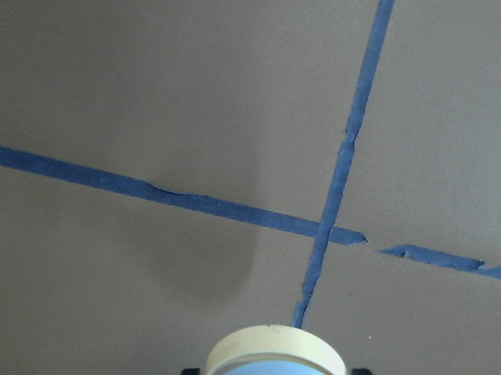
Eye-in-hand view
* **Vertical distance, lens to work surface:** 214 mm
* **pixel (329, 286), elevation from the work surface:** 0 mm
